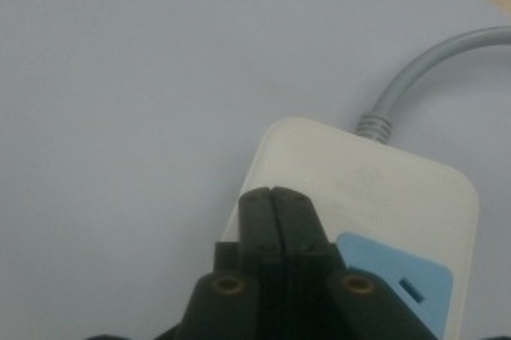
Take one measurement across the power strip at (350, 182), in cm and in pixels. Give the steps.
True size ≈ 7.2 cm
Endpoints: (275, 125), (468, 270)
Apparent size = √((468 − 275)² + (270 − 125)²) = 241 px
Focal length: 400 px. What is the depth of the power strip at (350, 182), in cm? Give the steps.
Distance from the camera = focal length × true size ÷ apparent size = 400 × 7.2 ÷ 241 = 12.0 cm
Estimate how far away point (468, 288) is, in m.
0.14
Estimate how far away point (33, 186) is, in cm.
15.0
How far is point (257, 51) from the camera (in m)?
0.18
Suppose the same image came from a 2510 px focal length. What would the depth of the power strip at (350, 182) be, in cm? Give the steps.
Distance from the camera = focal length × true size ÷ apparent size = 2510 × 7.2 ÷ 241 = 75.0 cm
